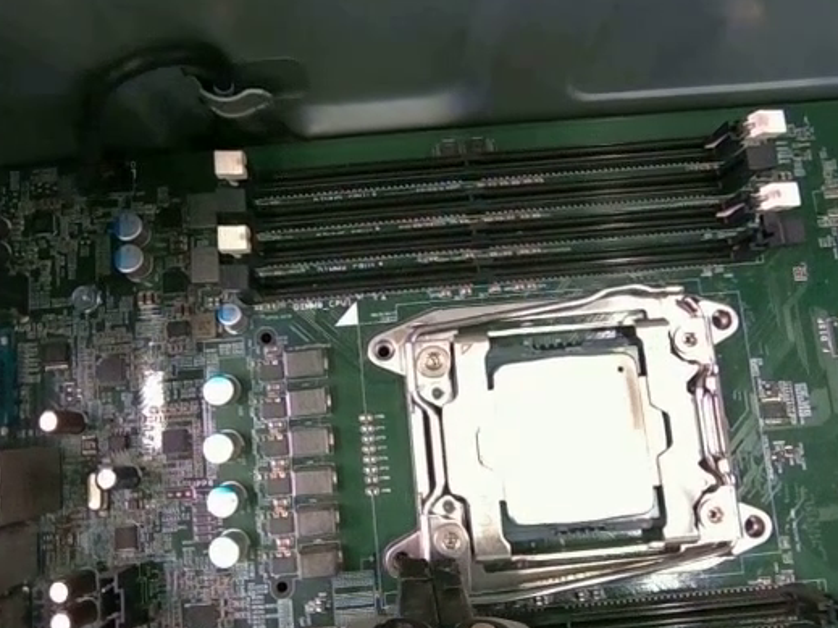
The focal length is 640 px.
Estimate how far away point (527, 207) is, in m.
0.180
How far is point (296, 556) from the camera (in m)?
0.163
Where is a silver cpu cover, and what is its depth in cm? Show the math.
Position in the image: (569, 418)
Endpoints: (413, 461), (724, 424)
Apparent size = √((724 − 413)² + (461 − 424)²) = 313 px
Real size ≈ 8.3 cm
Depth = focal length × real size / apparent size = 640 × 8.3 / 313 = 17.0 cm
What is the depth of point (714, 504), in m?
0.164
